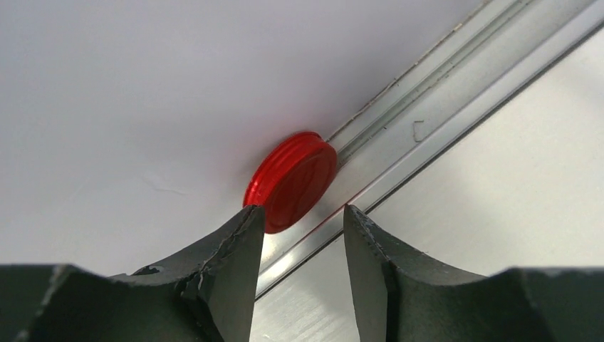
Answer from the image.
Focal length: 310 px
Which of these is closer to the viewer: pixel (447, 137) or pixel (230, 280)?
Options: pixel (230, 280) | pixel (447, 137)
pixel (230, 280)
I'd like to know which is nearer the camera: pixel (583, 134) or pixel (444, 83).
Options: pixel (583, 134) | pixel (444, 83)
pixel (583, 134)
Tell me how far into the scene pixel (547, 120) sits, measured from the camera.
Options: 212 mm | 133 mm
133 mm
Pixel (253, 287) and pixel (459, 143): which of them is farther from the lens?
Options: pixel (459, 143) | pixel (253, 287)
pixel (459, 143)
Could you tell me how far apart pixel (447, 137) and pixel (230, 280) really are?
Options: 119 mm | 192 mm
119 mm
Measure the straight-line distance from pixel (583, 134) to pixel (444, 83).
Options: 622 mm | 73 mm | 149 mm | 305 mm
73 mm
